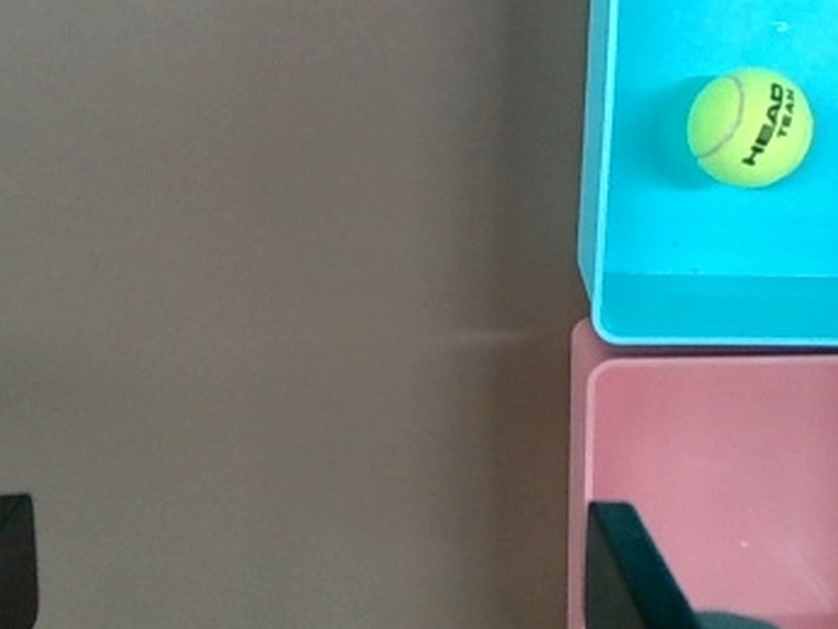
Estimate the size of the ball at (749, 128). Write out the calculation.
Real size: about 6.4 cm
Opposite edges: (688, 128), (812, 128)
Size in pixels = 812 - 688 = 124 px
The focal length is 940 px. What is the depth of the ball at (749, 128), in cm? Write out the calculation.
Depth = focal length * real size / size in pixels = 940 * 6.4 / 124 = 48.5 cm
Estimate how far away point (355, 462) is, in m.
0.603
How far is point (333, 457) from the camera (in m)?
0.603
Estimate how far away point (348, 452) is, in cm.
60.2
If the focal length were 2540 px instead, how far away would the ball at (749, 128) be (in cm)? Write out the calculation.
Depth = focal length * real size / size in pixels = 2540 * 6.4 / 124 = 131.1 cm
